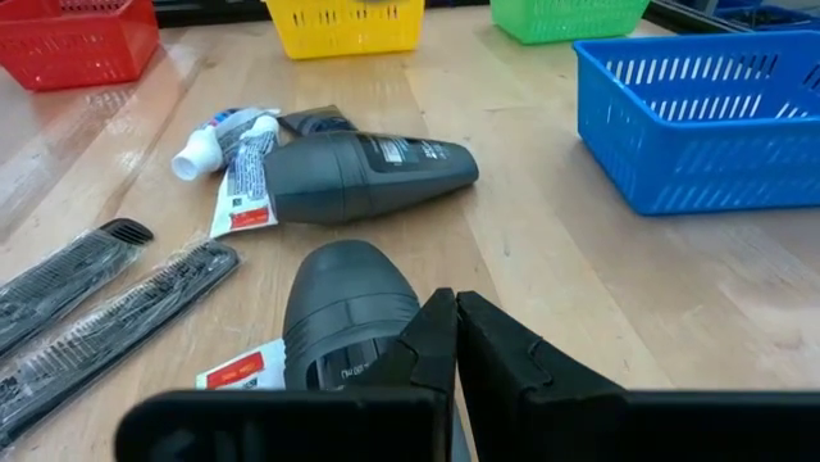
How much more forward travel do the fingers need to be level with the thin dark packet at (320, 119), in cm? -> About 16.9cm.
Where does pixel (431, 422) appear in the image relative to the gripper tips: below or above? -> In the image, pixel (431, 422) is below the gripper tips.
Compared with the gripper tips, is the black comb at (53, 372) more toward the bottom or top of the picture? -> The black comb at (53, 372) is closer to the bottom edge than the gripper tips.
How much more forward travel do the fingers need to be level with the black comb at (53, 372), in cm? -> About 3.0cm.
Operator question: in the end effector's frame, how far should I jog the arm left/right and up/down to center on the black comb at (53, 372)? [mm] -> Aligning the claw with the black comb at (53, 372) in the gripper's own frame takes 143mm left and 46mm down.
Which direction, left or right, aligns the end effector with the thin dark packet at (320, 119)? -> Left, I think.
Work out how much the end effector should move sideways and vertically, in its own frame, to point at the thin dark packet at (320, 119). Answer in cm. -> It's 6.6cm left and 3.2cm up in the gripper's frame.
